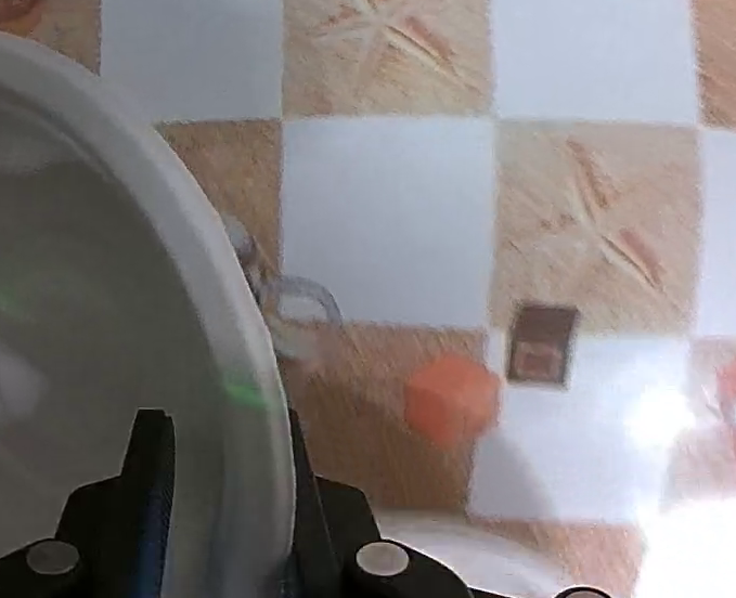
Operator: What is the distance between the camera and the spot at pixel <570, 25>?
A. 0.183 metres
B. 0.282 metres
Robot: A.
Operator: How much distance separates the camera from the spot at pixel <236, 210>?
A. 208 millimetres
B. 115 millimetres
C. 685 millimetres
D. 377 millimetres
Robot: A.
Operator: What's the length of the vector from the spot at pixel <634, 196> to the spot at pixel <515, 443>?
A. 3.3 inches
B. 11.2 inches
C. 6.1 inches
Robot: A.
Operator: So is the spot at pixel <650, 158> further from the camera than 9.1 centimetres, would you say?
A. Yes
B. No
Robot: A.
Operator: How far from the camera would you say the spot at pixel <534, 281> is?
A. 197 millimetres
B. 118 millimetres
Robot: A.
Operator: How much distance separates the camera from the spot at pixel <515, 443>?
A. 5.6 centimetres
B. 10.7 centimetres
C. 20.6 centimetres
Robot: C.
